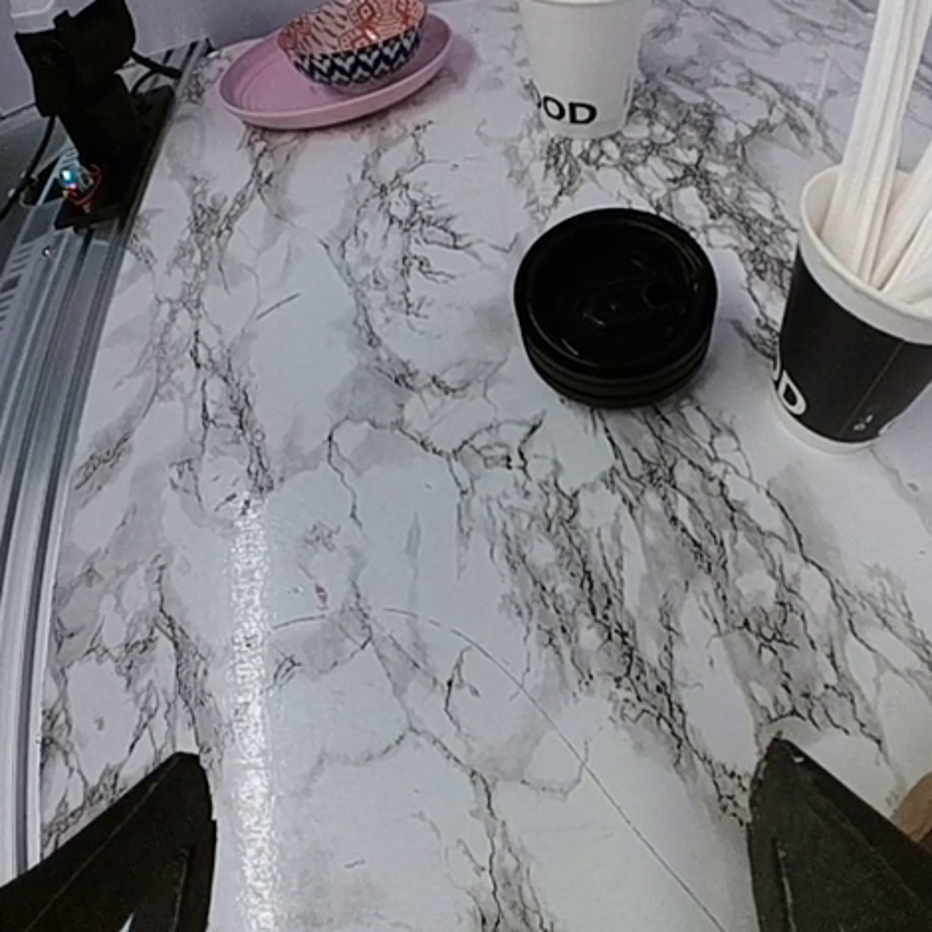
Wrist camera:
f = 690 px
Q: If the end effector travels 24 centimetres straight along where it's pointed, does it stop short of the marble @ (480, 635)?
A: No.
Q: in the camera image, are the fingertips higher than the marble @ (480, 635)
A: No.
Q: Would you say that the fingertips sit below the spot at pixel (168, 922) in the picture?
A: No.
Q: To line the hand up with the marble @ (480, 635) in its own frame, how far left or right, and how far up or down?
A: Right 0.2 centimetres; down 9.4 centimetres.
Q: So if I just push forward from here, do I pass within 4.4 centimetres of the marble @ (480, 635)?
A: No.
